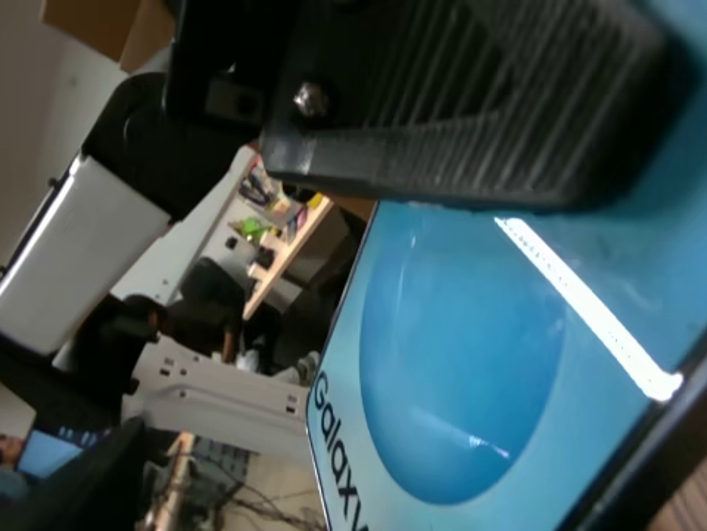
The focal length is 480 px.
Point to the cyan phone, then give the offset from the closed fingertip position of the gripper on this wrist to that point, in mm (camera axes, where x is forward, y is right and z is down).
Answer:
[472, 370], offset (-30, 25, -21)

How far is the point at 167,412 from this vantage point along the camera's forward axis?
353 mm

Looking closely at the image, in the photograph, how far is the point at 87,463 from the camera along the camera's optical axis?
0.220ft

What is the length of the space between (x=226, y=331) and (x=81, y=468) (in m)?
2.399

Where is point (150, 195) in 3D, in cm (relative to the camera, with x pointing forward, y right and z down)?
(22.5, -10.0, -3.4)

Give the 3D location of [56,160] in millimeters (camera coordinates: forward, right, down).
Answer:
(2406, -1596, -568)

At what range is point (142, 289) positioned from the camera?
2.793 metres

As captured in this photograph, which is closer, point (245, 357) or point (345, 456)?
point (345, 456)

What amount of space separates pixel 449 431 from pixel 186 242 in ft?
9.173

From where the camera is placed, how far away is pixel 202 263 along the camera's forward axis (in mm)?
2621

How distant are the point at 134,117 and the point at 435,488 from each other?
0.189m

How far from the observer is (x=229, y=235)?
252.6 cm

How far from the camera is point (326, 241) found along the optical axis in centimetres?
264.9

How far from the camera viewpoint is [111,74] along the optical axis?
7.302 ft

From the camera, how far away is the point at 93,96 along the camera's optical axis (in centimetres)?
226.9

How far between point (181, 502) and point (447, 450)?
1617mm

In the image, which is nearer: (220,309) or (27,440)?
(27,440)

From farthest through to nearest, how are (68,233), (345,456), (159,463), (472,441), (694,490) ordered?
1. (159,463)
2. (694,490)
3. (68,233)
4. (345,456)
5. (472,441)
